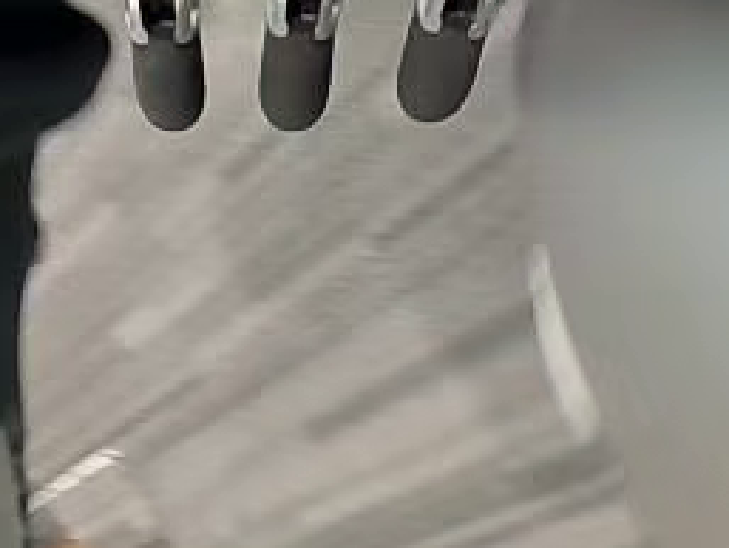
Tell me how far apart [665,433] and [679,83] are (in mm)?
46

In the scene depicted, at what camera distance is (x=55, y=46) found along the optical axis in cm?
6.0

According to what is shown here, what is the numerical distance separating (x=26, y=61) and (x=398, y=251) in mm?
630

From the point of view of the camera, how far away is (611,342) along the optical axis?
13.1cm

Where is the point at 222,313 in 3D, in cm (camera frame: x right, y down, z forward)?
(-13.3, 3.7, 78.6)

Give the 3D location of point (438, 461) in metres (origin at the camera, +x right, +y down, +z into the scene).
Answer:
(0.060, 0.157, 0.725)

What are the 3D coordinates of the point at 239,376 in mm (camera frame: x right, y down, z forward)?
(-118, 97, 797)

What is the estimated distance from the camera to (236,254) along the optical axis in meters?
0.759

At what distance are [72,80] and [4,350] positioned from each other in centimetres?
3.0

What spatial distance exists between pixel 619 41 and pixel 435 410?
60.2 centimetres

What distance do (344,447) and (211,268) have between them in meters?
0.202

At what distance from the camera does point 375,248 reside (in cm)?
69.5

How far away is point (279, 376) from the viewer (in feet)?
2.544

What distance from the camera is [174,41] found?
161 mm

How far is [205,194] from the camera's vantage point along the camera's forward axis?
75.6cm

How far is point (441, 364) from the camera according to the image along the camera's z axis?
69.6cm

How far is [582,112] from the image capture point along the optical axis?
13.5 cm
